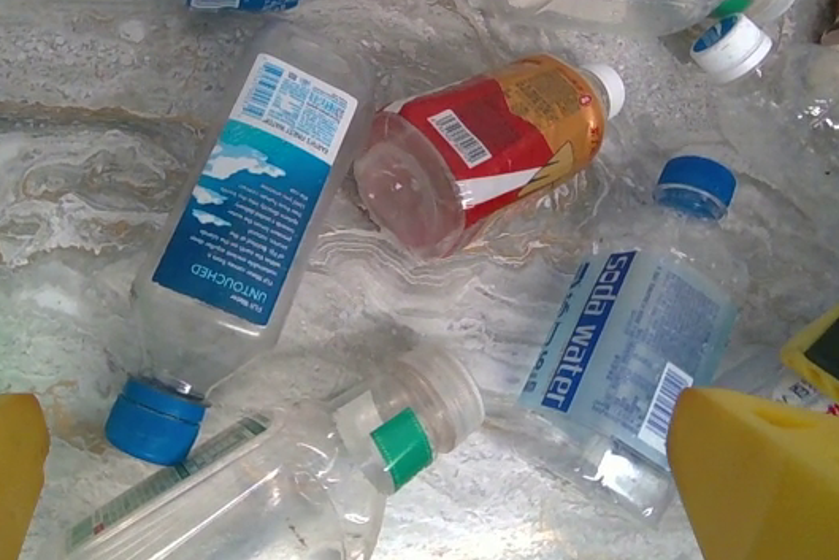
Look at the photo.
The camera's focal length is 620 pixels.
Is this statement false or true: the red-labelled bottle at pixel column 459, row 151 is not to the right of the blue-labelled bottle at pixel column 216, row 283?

false

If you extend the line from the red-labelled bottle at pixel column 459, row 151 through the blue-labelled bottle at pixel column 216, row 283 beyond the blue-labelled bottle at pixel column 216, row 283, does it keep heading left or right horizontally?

left

